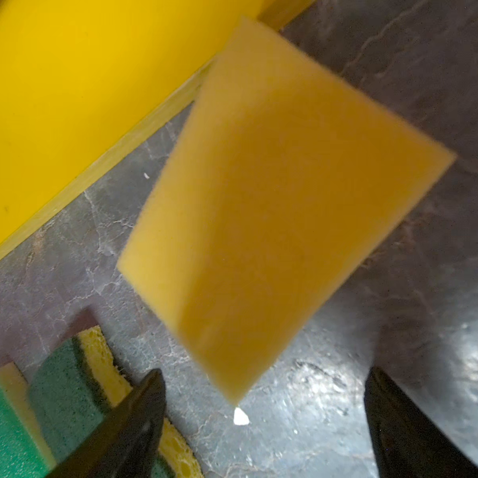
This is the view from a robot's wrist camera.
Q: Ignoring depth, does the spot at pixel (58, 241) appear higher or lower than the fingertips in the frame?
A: higher
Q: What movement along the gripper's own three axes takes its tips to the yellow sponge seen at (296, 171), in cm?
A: right by 0.9 centimeters, up by 6.9 centimeters and forward by 1.3 centimeters
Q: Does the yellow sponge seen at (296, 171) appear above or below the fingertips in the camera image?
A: above
